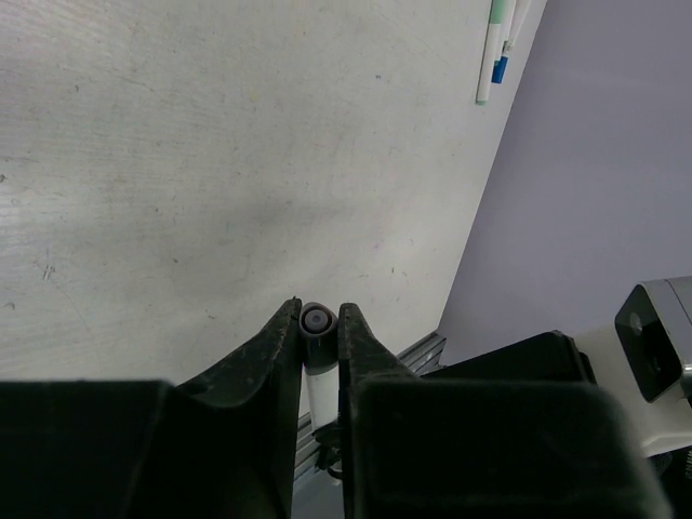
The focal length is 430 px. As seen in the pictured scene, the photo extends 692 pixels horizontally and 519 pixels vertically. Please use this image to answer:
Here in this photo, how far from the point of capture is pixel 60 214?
0.603 feet

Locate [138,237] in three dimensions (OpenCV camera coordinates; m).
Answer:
(-0.103, -0.014, 0.219)

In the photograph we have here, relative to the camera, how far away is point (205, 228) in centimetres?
25.4

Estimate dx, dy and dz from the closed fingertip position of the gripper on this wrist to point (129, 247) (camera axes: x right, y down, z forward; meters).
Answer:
(-0.102, -0.025, 0.067)

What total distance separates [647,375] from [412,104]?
0.998 feet

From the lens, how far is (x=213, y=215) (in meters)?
0.26

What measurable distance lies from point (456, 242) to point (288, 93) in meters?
0.47

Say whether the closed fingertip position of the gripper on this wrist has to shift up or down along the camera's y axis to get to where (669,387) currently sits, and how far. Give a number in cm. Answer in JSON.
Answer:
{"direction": "down", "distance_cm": 3.2}

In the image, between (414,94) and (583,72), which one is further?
(583,72)

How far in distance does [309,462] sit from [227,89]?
0.45m

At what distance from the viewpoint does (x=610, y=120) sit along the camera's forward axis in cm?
63.7

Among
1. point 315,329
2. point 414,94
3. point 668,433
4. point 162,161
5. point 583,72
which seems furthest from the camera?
point 583,72

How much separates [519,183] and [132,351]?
0.67 metres

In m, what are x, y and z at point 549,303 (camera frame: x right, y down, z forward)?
(0.363, 0.068, 0.723)

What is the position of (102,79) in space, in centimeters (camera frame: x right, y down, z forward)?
(-10.0, -7.8, 17.8)

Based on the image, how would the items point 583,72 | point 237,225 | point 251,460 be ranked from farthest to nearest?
point 583,72, point 237,225, point 251,460

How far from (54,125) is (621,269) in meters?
0.74

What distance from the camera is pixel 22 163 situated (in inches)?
6.51

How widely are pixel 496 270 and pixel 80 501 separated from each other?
0.79m

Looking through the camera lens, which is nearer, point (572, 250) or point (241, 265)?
point (241, 265)

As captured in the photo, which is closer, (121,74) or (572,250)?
(121,74)

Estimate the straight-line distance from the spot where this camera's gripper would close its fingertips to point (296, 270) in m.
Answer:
0.20

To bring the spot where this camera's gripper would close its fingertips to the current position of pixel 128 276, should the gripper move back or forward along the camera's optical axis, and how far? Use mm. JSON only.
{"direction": "forward", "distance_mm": 73}

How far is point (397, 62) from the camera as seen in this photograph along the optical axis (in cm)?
35.5

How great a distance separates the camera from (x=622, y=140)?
63.3 centimetres

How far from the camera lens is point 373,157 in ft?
1.24

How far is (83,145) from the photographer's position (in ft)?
0.59
